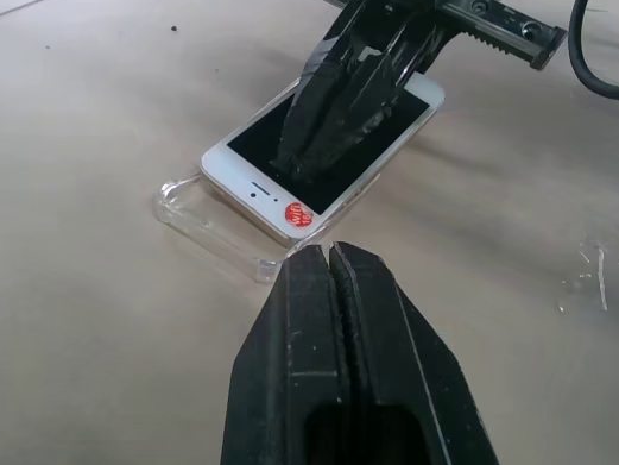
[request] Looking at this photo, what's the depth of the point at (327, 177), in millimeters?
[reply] Close to 194 millimeters.
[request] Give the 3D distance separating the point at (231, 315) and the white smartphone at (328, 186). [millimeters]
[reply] It's about 66 millimeters.
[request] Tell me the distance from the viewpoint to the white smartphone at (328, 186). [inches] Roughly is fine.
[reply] It's about 8 inches away.
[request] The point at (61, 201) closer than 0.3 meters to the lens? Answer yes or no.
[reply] yes
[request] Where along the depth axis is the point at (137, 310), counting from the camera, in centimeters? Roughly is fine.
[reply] Roughly 16 centimeters.
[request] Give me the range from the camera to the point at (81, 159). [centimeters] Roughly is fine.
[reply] It's about 20 centimeters away.
